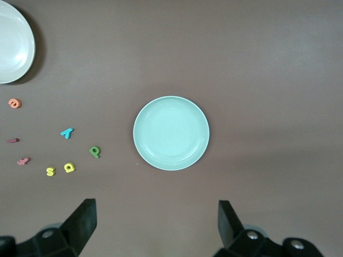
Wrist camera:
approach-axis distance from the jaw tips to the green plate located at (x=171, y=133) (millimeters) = 399
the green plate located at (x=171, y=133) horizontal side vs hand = right
